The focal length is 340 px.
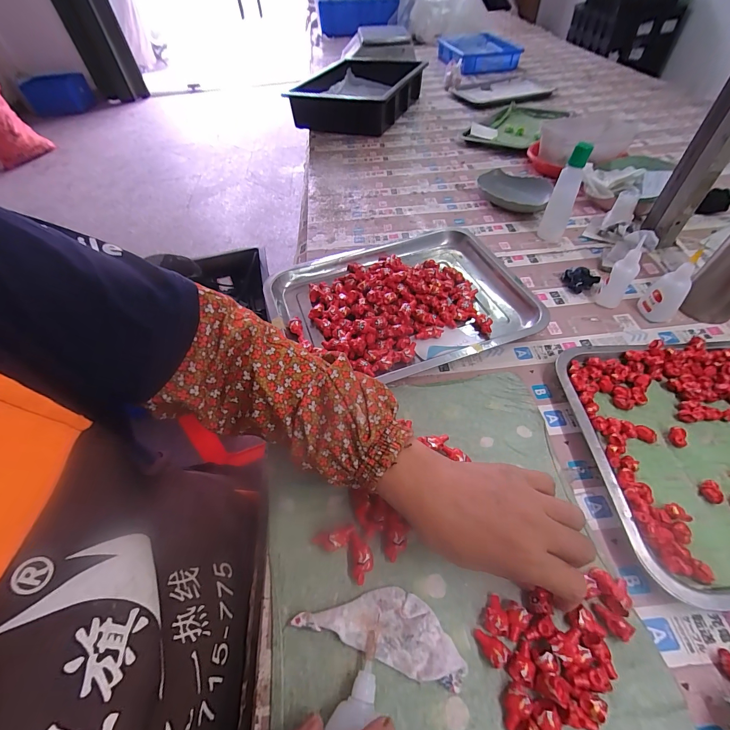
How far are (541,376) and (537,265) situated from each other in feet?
0.71

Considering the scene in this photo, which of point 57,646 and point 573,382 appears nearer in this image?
point 57,646

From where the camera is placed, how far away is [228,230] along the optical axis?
215.4 cm

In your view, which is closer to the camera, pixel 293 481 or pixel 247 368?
pixel 247 368

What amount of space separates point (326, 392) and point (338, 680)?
0.709ft

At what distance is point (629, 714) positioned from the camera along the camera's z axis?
238mm

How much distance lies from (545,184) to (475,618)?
704 mm

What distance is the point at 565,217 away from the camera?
0.56 metres

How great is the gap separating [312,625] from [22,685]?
0.17 m

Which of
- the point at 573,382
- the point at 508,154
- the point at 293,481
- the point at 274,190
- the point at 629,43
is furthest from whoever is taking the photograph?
the point at 274,190

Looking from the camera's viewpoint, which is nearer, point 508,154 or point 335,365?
point 335,365

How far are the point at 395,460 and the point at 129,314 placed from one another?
218mm

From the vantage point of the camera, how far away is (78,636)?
176 mm

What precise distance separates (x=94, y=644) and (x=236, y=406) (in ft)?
0.57

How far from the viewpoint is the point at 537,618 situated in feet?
0.87

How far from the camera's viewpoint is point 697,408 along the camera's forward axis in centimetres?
36.1

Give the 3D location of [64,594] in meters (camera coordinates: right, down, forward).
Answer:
(-0.154, 0.117, 0.174)

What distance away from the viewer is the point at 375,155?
34.53 inches

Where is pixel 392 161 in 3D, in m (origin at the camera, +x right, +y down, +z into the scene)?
(0.069, -0.501, 0.842)

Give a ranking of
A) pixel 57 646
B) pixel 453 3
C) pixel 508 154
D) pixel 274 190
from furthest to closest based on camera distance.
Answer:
pixel 274 190
pixel 453 3
pixel 508 154
pixel 57 646

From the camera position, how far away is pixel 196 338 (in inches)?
10.74

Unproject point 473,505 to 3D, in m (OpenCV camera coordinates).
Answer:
(0.080, 0.104, 0.253)

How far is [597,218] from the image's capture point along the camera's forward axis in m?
0.60
